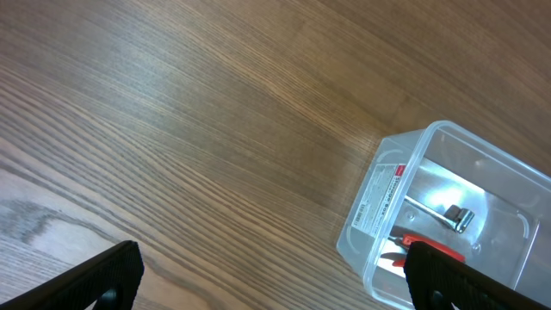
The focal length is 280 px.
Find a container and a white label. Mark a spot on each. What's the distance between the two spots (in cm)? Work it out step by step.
Container: pixel (436, 166), depth ~ 37.6 cm
White label: pixel (385, 179), depth ~ 30.0 cm
Gap in the image plane ~ 10.1 cm
Depth gap = 37.6 - 30.0 = 7.6 cm
Straight-line distance = sqrt(gap in the image plane**2 + depth gap**2) = sqrt(10.1**2 + 7.6**2) = 12.6 cm
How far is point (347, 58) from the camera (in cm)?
35.0
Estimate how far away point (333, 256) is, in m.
0.352
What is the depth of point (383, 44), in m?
0.360
